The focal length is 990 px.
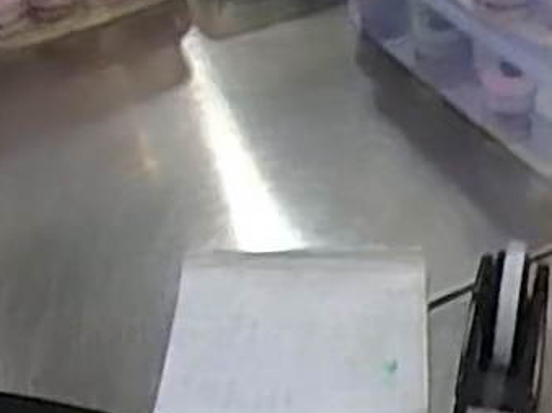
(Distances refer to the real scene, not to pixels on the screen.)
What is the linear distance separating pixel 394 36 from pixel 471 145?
141 mm

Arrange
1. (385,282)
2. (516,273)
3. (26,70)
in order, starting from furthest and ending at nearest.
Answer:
(26,70), (385,282), (516,273)

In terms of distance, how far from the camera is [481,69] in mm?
904

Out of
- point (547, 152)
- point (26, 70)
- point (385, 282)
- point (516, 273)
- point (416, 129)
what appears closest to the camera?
point (516, 273)

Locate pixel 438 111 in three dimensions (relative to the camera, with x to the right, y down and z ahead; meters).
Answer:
(0.165, -0.097, 0.994)

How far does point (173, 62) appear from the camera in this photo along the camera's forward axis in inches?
43.36

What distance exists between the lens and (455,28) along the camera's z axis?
907 millimetres

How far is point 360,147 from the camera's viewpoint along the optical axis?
102.7cm

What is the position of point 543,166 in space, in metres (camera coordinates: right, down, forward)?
(0.246, -0.037, 0.899)

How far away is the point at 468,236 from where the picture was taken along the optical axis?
0.901 metres

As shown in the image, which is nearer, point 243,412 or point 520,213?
point 243,412

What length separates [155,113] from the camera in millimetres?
1097

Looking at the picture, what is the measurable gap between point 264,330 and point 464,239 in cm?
22.2

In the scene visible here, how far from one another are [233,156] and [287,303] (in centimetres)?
32.9

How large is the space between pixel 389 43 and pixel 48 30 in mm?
376

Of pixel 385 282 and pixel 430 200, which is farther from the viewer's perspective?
pixel 430 200

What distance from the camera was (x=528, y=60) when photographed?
844 millimetres

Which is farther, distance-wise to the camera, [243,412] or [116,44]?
[116,44]

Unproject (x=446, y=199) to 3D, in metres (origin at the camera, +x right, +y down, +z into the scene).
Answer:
(0.165, -0.007, 0.950)

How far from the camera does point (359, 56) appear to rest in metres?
1.052

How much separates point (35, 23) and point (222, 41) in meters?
0.204

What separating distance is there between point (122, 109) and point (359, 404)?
50.9 cm

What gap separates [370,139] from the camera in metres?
1.025
